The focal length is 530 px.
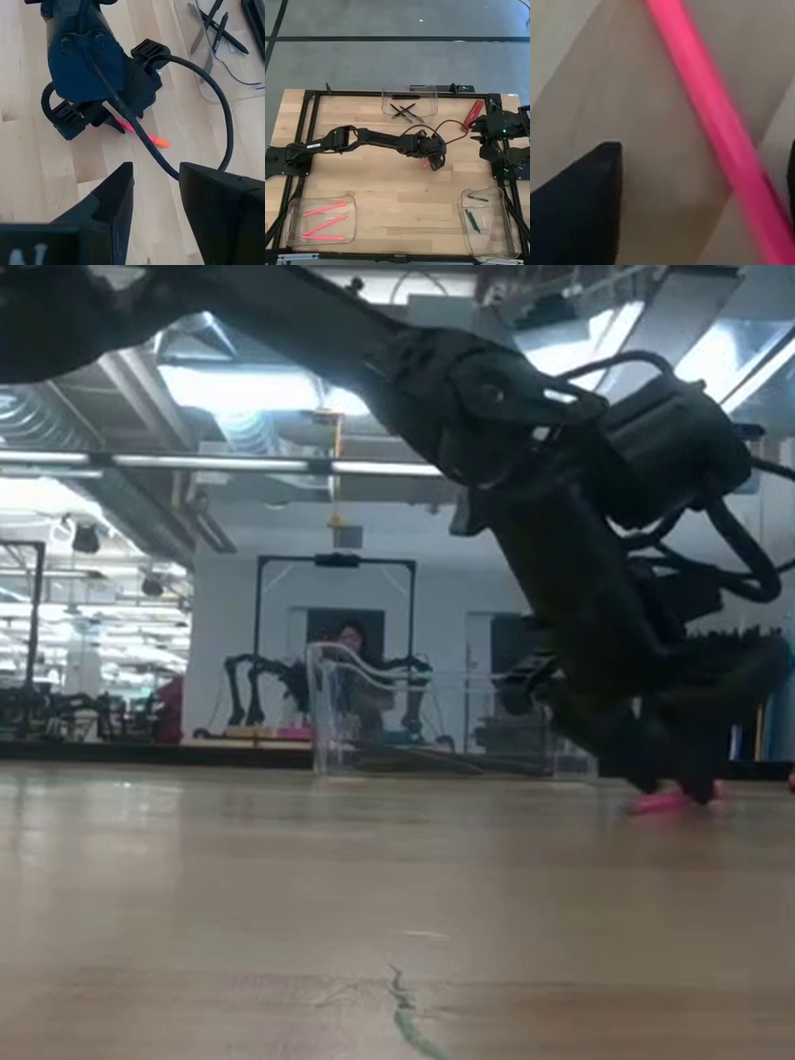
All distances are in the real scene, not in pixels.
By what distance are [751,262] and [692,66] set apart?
3.3cm

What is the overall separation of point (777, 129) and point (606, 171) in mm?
29

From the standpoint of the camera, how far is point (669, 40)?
0.294 ft

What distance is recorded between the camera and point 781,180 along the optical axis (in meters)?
0.09

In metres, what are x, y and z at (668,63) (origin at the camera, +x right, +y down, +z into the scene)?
(0.001, -0.012, 0.092)

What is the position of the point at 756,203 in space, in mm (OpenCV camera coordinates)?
(15, 11, 85)

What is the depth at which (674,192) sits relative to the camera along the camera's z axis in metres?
0.09

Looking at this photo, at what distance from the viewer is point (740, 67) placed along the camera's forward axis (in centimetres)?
9.1

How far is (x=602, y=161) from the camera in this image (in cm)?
8.4

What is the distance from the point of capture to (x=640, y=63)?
0.09 m

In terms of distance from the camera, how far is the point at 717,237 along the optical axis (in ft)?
0.29

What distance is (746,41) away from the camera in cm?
9.2

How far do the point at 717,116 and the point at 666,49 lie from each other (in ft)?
0.05

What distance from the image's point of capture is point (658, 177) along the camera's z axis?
0.292 feet

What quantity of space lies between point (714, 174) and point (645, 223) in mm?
14

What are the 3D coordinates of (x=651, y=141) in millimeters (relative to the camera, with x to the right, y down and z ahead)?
(-2, 1, 90)

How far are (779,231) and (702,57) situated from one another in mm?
30
